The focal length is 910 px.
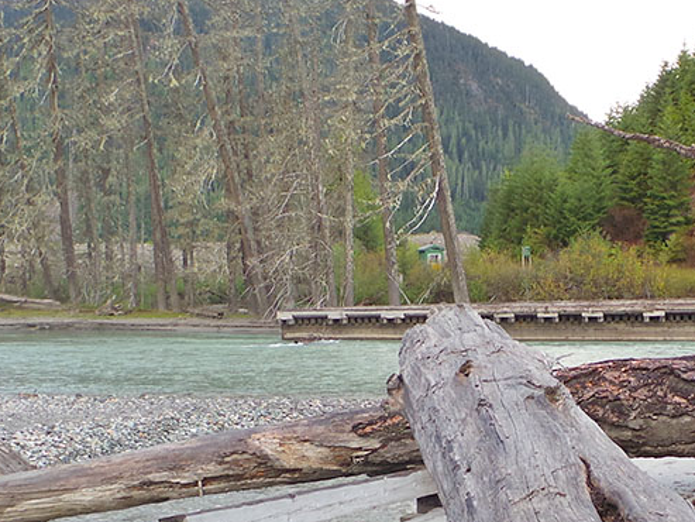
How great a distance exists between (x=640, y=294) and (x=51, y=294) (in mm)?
24575

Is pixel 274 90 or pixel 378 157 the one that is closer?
pixel 378 157

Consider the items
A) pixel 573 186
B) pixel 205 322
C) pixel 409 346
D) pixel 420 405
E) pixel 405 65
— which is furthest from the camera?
pixel 573 186

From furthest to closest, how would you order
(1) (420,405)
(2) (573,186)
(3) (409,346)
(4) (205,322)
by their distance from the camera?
(2) (573,186) > (4) (205,322) > (3) (409,346) > (1) (420,405)

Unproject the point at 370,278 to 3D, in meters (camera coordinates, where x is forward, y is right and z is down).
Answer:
(31.38, 0.84, 0.61)

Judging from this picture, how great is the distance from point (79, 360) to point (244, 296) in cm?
1282

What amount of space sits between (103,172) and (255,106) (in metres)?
11.6

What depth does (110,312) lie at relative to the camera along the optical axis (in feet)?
109

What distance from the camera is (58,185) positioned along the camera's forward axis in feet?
113

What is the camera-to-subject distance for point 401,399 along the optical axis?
4.08 m

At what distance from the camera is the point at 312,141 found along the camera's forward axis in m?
28.1

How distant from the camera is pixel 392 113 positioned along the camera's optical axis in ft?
80.9

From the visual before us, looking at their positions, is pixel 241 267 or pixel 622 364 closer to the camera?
pixel 622 364

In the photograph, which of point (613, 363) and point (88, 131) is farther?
point (88, 131)

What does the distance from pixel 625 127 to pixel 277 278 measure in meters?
18.2

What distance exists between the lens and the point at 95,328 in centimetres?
3003

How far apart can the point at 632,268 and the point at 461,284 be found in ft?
28.3

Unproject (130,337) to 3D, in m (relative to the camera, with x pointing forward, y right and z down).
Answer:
(27.73, -6.12, 2.25)

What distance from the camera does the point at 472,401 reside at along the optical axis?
3104 millimetres

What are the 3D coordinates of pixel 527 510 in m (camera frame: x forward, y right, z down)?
(2.23, 0.45, 0.62)

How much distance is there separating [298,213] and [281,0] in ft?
28.5

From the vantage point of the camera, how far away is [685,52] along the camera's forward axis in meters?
42.1

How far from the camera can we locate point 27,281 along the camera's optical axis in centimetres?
4216
